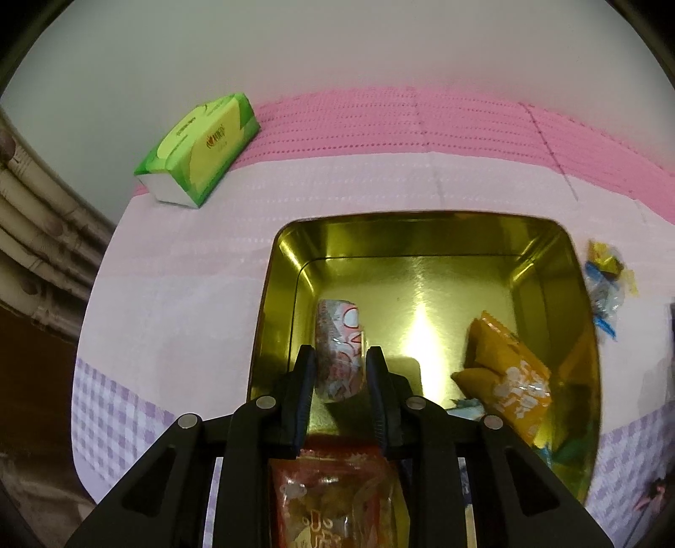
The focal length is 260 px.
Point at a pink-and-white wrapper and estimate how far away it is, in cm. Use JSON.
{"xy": [341, 375], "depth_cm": 12.0}
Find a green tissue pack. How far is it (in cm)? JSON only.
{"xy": [188, 162], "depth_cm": 20.0}
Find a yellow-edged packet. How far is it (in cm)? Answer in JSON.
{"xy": [505, 375], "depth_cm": 9.9}
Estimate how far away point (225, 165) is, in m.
0.246
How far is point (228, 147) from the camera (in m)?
0.238
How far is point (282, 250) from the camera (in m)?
0.142
